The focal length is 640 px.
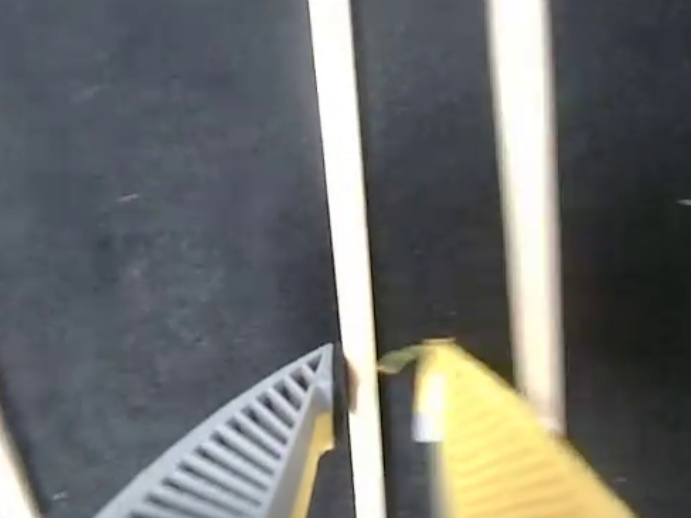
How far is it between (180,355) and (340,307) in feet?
0.10

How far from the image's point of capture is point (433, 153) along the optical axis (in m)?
0.10

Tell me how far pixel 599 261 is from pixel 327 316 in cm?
4.7

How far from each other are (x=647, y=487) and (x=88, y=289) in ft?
0.35

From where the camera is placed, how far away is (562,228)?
104 millimetres

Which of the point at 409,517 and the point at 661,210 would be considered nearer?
the point at 661,210

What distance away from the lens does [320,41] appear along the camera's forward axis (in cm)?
9.6

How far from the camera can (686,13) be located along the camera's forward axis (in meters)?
0.09

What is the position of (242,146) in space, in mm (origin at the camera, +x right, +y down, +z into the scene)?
(-16, -17, 100)

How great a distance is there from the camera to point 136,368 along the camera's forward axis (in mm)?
119

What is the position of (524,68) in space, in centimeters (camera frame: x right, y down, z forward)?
(2.7, -2.8, 9.5)

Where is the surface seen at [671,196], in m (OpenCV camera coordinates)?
(0.052, -0.010, 0.100)

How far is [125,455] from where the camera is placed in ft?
0.41

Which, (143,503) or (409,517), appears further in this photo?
(409,517)

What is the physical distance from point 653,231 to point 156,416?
0.302 ft

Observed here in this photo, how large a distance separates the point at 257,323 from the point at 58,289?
3.4 centimetres

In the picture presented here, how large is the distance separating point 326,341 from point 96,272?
0.04 m

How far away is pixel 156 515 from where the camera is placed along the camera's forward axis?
0.09 meters

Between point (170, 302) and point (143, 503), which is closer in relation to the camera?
point (143, 503)

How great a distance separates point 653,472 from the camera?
0.12m

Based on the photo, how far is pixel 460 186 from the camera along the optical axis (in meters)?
0.10
